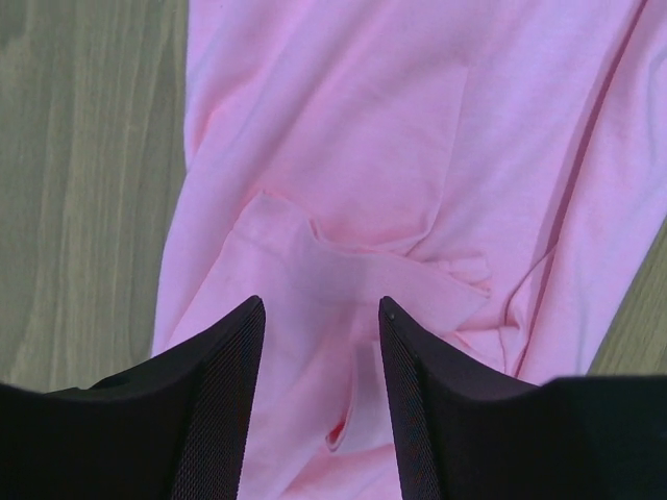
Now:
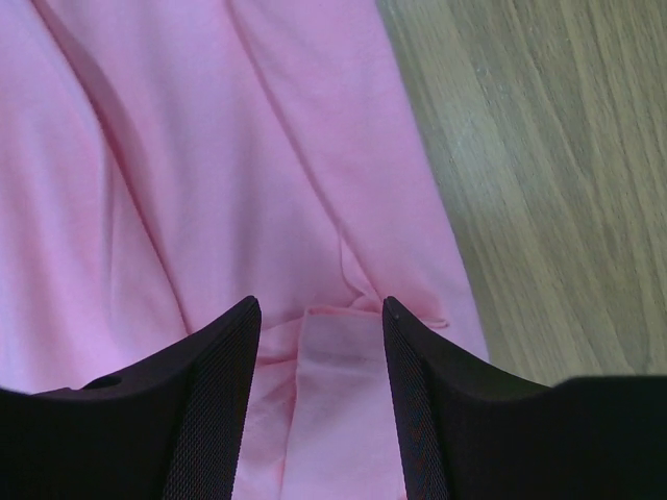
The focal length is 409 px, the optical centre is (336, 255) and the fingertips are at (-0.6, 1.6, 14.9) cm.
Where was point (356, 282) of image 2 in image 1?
[517, 312]
